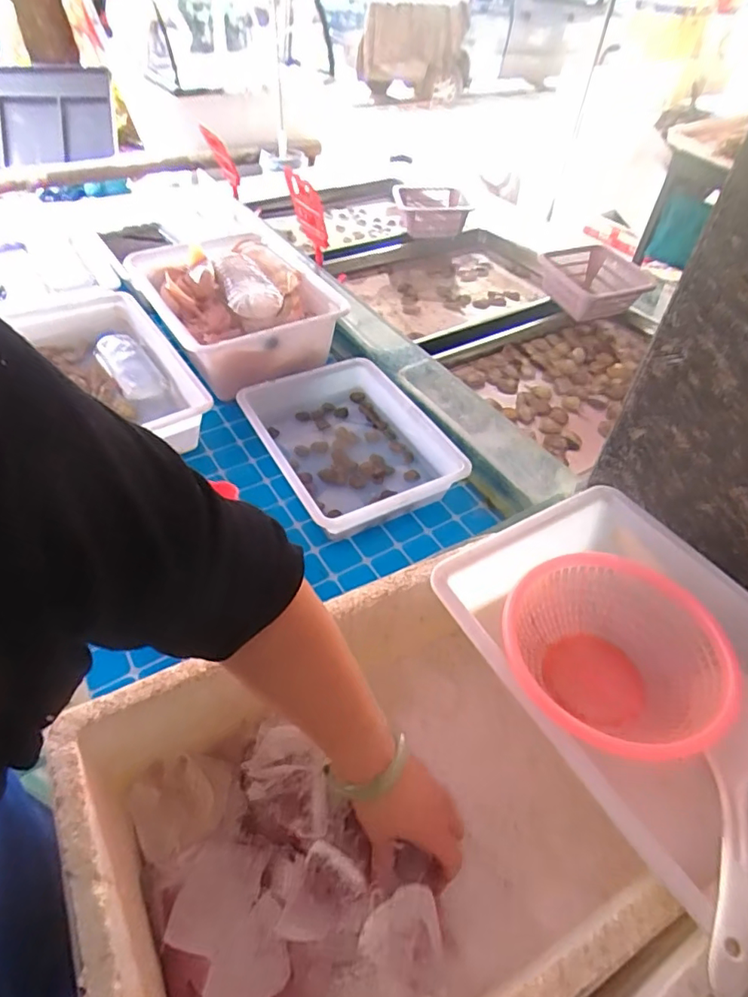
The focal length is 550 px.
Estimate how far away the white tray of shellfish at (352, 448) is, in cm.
86.1
